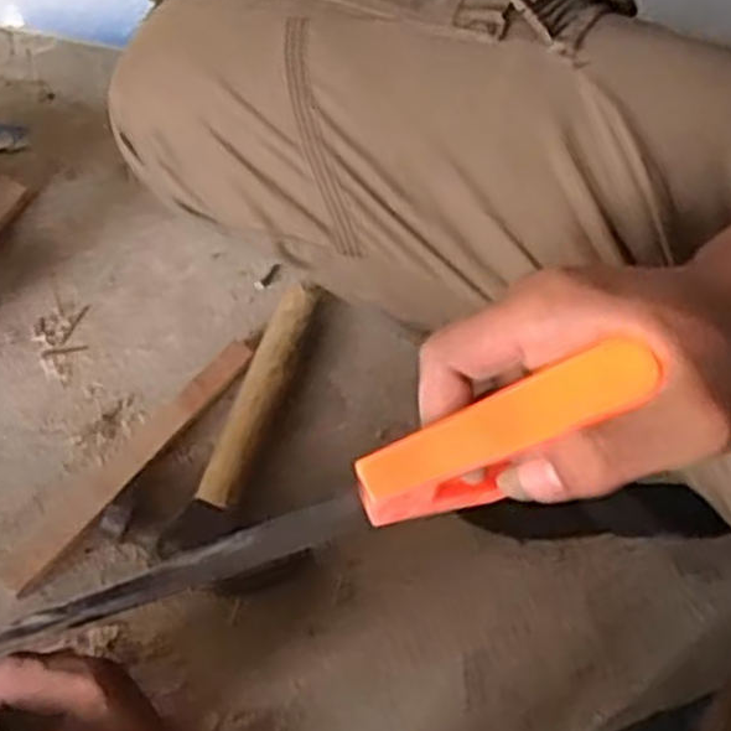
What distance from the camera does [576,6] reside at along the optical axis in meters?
0.450

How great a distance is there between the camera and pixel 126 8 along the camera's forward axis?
29.50 inches

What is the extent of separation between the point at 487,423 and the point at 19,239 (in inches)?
18.81

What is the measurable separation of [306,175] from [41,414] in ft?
0.976

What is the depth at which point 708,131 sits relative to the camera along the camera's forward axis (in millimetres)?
435

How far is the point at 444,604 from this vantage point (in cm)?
63.7

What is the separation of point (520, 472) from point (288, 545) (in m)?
0.332

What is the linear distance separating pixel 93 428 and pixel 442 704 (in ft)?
0.913

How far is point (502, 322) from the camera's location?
331mm

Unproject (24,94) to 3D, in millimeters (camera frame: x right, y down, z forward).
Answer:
(-275, -219, 735)

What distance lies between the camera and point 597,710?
63.5 centimetres

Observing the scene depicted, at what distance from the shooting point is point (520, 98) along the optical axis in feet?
1.387

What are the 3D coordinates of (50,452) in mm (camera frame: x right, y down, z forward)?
(-211, 58, 625)

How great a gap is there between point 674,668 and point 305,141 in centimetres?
41.5

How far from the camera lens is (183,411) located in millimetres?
638

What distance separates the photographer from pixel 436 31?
429 millimetres

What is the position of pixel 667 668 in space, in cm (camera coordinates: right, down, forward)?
(17.9, 18.4, 65.0)
